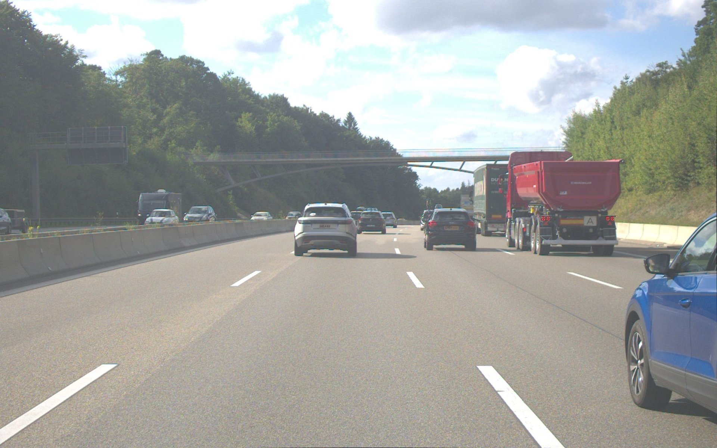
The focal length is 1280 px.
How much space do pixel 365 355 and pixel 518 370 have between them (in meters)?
1.87

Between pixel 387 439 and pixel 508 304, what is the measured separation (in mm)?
11783

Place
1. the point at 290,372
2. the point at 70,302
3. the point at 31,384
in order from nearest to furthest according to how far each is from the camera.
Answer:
1. the point at 31,384
2. the point at 290,372
3. the point at 70,302

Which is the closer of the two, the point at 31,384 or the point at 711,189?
the point at 31,384

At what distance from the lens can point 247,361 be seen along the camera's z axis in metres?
12.7

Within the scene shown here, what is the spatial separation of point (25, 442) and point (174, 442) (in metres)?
0.95

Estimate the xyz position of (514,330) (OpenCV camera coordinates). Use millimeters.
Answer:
(1932, 1351, 15613)

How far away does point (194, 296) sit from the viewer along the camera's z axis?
2125 cm

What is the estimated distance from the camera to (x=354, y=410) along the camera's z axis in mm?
9642

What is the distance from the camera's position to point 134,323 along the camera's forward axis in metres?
16.4

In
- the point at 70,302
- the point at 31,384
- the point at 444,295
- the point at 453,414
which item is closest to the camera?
the point at 453,414

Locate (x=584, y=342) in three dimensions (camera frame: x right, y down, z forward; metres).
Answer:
(2.59, 1.39, 14.54)

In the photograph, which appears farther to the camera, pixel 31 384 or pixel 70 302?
pixel 70 302

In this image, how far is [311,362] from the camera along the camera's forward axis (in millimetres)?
12429

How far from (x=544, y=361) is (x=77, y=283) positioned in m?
13.8

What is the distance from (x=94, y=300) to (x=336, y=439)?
12.5m

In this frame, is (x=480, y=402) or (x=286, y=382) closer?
(x=480, y=402)

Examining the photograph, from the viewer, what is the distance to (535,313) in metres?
18.7

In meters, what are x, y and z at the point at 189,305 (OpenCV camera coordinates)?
(-2.52, 1.29, 19.36)

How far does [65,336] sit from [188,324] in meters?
1.95

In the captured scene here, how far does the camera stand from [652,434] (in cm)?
875

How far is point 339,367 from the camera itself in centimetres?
1226

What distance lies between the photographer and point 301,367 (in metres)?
12.1
